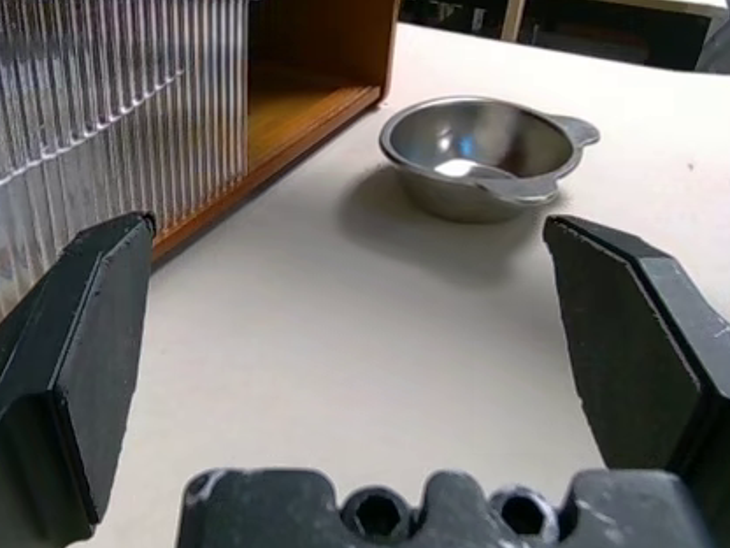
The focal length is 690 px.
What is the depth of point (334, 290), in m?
0.34
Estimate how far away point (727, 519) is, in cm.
7.1
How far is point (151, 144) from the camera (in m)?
0.34
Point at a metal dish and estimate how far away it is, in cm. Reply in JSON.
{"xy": [479, 160], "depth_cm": 48.6}
